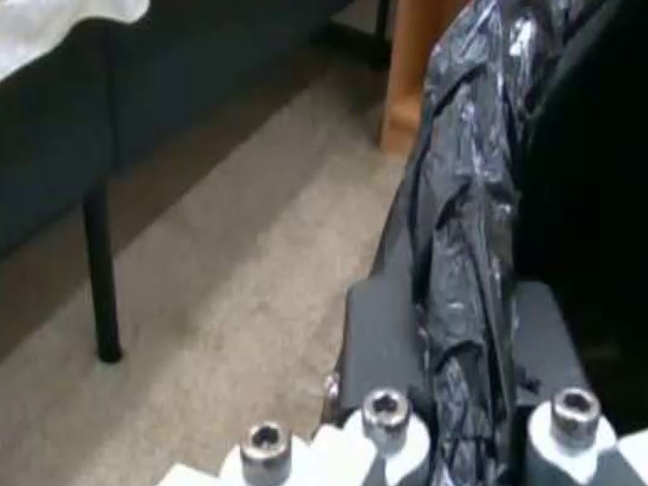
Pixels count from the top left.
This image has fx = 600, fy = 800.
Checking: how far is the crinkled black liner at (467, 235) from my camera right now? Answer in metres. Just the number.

0.105

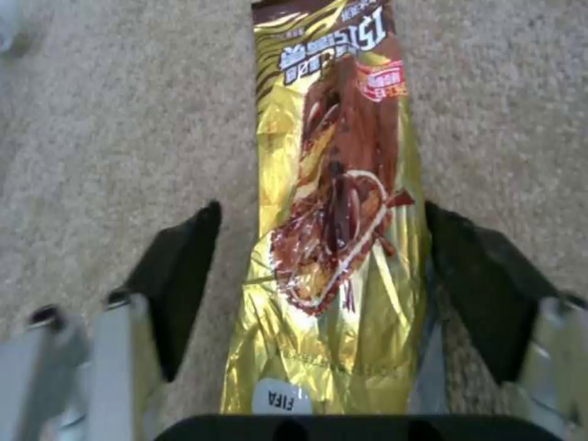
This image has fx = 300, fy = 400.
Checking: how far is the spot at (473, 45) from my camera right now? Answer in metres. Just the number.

0.140

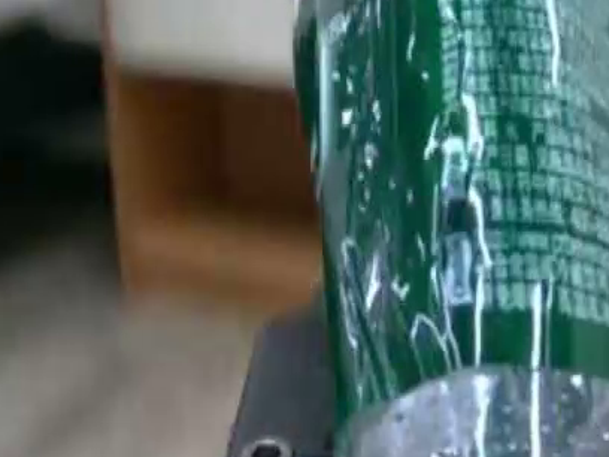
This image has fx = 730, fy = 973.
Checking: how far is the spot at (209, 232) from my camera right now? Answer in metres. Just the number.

1.146

